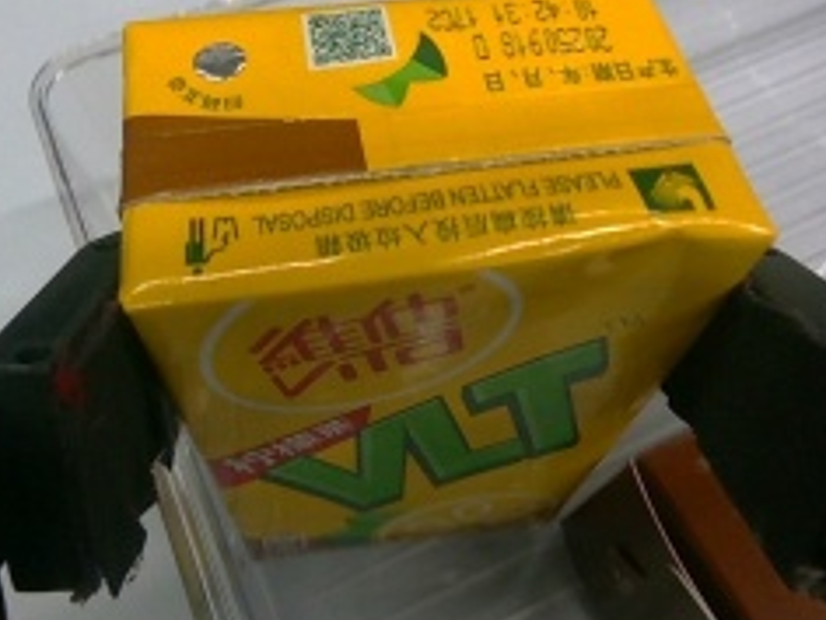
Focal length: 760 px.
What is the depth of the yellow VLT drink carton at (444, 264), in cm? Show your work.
Real size: about 6.0 cm
Edge pixels: (123, 292), (771, 237)
Size in the image = sqrt((771 - 123)^2 + (292 - 237)^2) = 650 px
Depth = focal length * real size / size in the image = 760 * 6.0 / 650 = 7.0 cm
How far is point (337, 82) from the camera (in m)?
0.08
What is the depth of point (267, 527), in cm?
13.3
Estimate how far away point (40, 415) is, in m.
0.07
